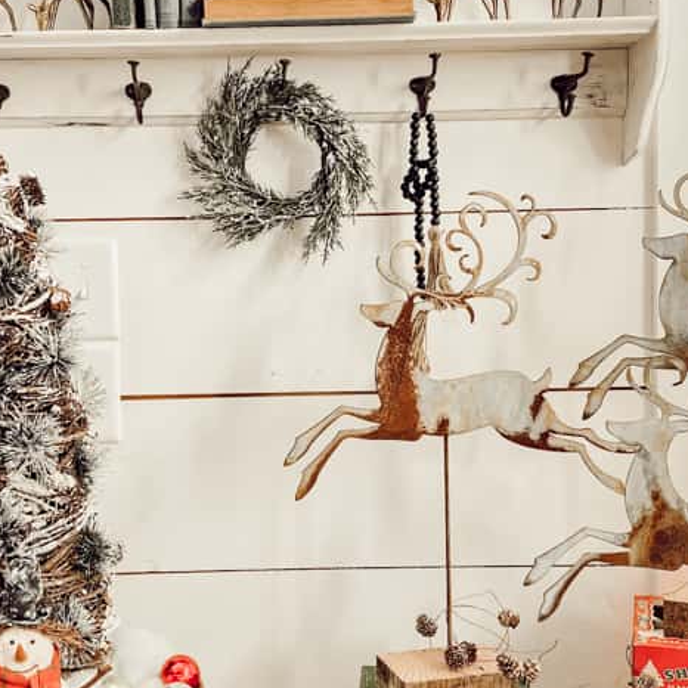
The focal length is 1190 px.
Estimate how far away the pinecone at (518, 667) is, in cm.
125.8
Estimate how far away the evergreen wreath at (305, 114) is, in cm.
143.8
